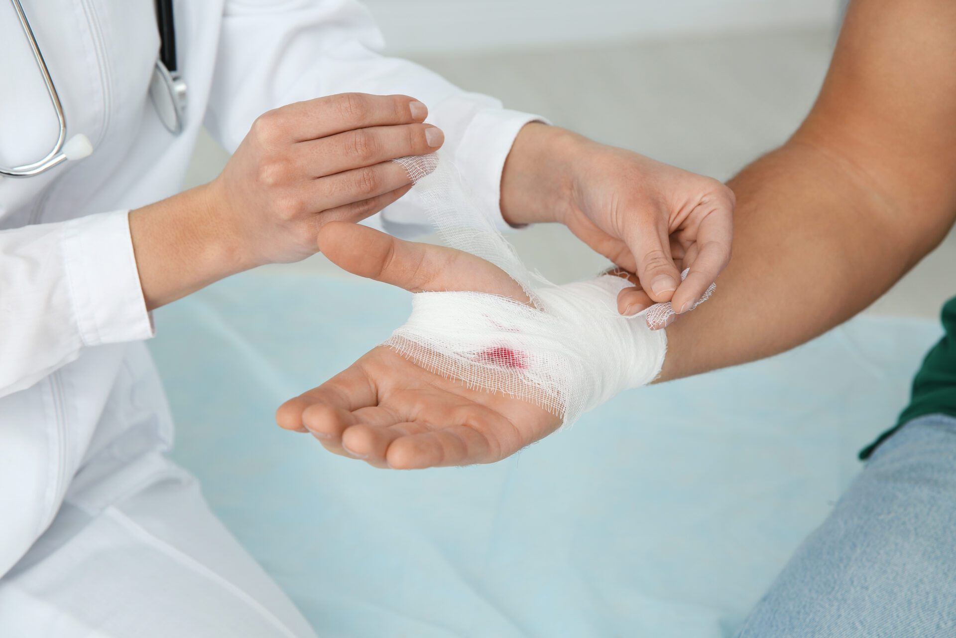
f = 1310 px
How long is the bandage wrapped on hand in actual size, in cm? Leave out the unit. 17.5
Quick question, how long is the stethoscope chest piece, in cm? Leave out the unit. 4.4
